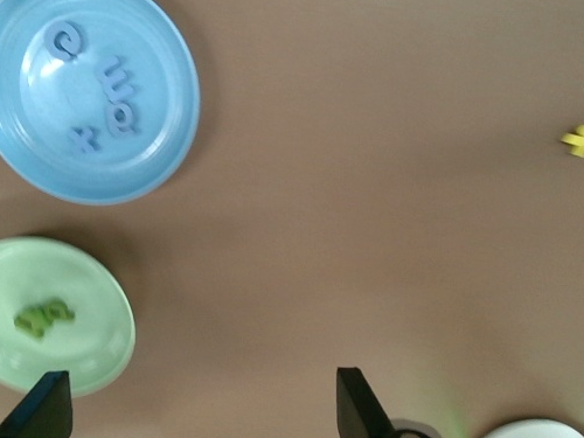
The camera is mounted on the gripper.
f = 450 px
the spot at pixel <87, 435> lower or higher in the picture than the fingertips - Lower.
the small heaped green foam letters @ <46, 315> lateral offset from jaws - Left by 18.9 cm.
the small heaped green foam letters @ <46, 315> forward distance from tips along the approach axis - 31.6 cm.
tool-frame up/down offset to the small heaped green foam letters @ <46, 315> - Down by 8.8 cm.
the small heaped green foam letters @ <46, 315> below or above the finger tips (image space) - Above.
